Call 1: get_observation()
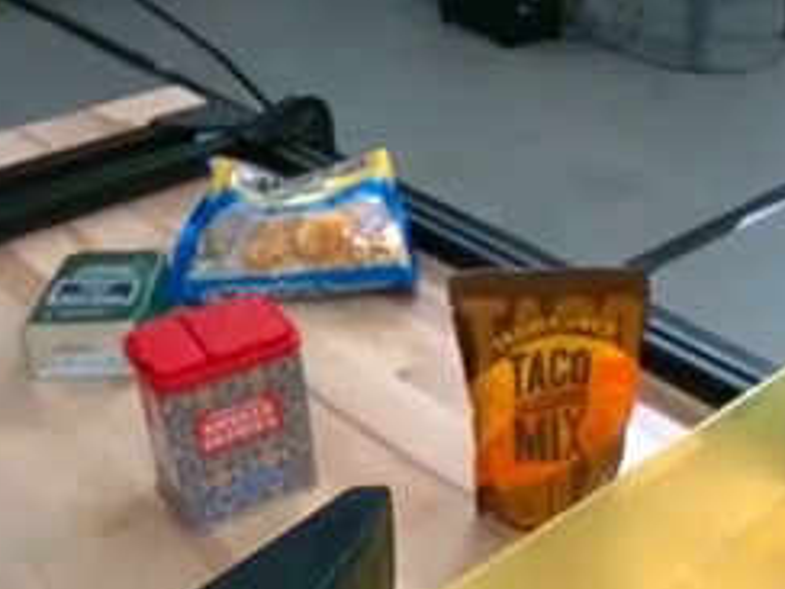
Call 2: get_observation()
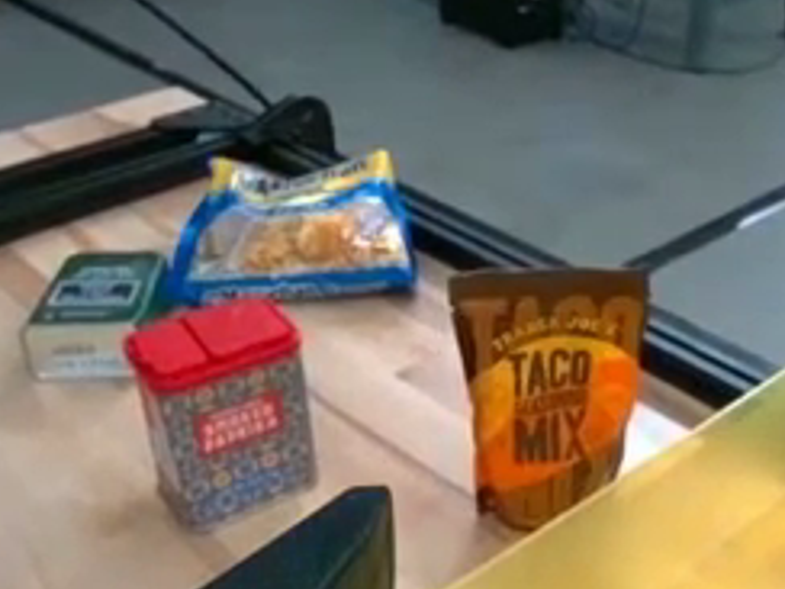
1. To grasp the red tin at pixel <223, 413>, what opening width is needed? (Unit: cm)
6.6
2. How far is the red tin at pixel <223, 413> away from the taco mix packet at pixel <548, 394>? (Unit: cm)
13.3
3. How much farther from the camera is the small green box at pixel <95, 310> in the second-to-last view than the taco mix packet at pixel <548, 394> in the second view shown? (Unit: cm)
11.9
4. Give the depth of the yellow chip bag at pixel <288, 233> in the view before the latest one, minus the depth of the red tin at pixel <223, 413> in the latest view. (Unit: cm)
18.2
